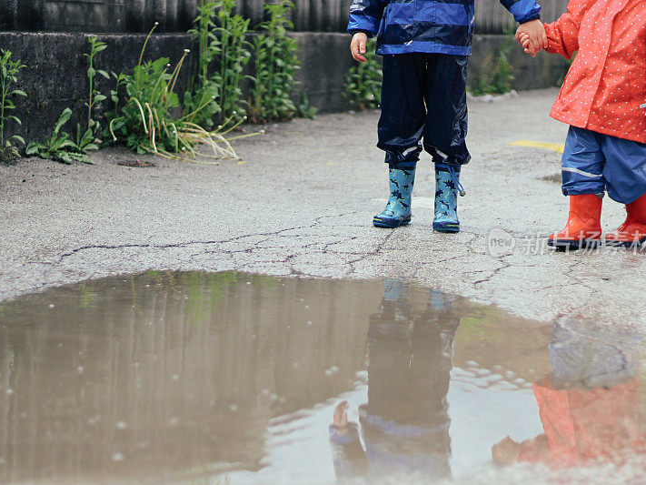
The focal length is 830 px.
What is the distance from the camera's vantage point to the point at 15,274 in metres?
2.68

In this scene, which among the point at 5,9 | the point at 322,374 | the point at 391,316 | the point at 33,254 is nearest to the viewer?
the point at 322,374

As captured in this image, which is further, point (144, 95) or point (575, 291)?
point (144, 95)

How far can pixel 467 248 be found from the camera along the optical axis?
10.6ft

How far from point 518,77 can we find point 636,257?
26.8ft

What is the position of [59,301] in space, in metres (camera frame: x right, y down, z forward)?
(-0.77, 0.17, 2.44)

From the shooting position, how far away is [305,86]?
24.1 feet

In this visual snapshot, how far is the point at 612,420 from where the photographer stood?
5.79 feet

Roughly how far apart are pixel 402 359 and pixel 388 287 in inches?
24.6

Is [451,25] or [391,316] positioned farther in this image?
[451,25]

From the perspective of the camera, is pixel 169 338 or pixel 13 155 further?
pixel 13 155

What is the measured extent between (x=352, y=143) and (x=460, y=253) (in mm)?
3127

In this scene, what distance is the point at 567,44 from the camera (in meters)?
3.32

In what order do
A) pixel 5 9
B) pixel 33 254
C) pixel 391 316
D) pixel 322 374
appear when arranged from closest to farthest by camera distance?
pixel 322 374 < pixel 391 316 < pixel 33 254 < pixel 5 9

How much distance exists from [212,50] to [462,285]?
143 inches

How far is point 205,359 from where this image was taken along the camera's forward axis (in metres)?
2.06

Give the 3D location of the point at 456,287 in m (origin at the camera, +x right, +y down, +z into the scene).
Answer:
(0.44, 0.15, 2.72)

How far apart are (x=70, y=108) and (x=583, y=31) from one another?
117 inches

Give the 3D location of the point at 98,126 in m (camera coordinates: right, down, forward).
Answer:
(-1.36, -0.70, 5.05)

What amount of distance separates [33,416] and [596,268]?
204 centimetres

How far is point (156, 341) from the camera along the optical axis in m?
2.17

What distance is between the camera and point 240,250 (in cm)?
308

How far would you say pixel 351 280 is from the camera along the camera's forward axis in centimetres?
278
